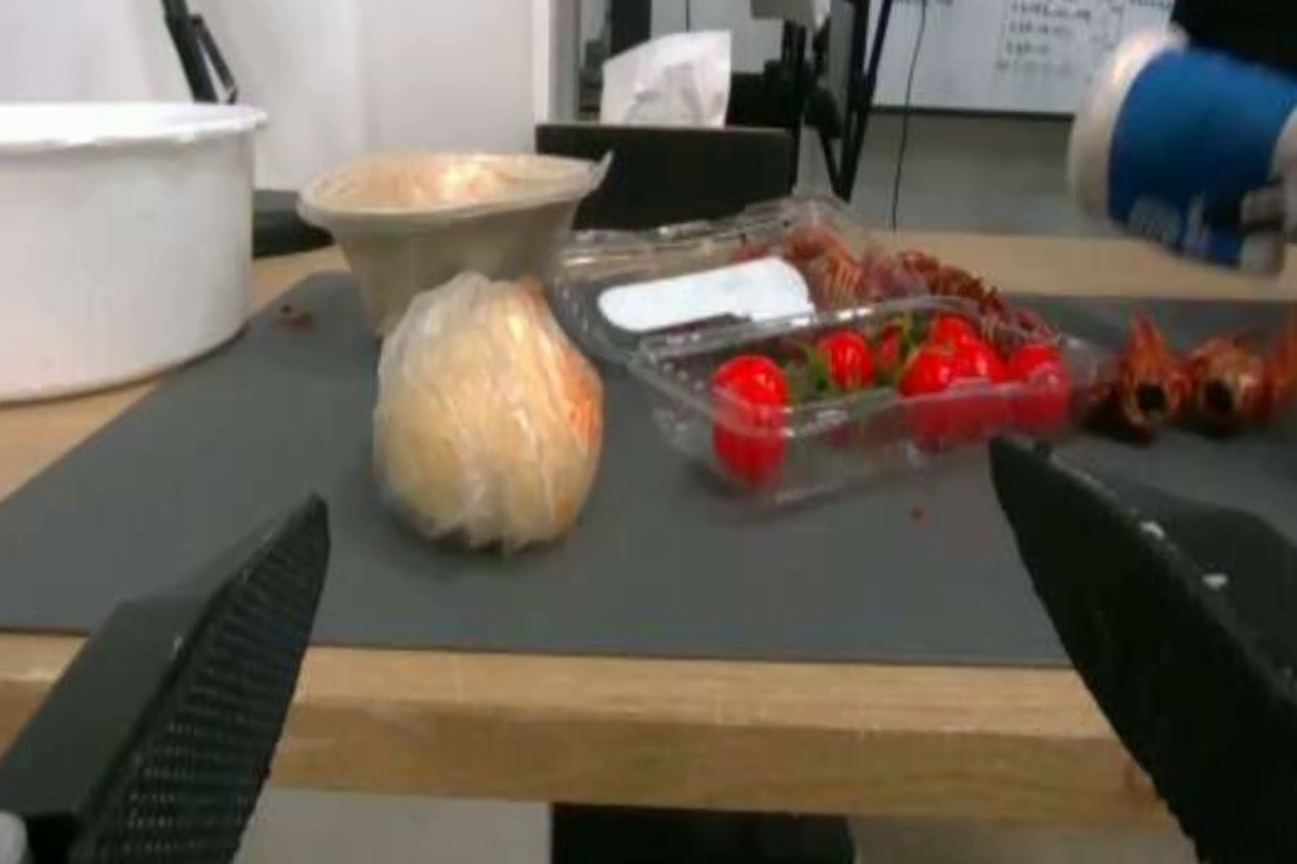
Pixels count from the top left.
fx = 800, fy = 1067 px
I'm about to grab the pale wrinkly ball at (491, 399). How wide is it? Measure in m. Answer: 0.073
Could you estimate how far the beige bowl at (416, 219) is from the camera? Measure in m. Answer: 0.373
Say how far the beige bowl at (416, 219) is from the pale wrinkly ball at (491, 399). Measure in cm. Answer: 15.3
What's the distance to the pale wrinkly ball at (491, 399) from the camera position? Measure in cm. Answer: 24.4
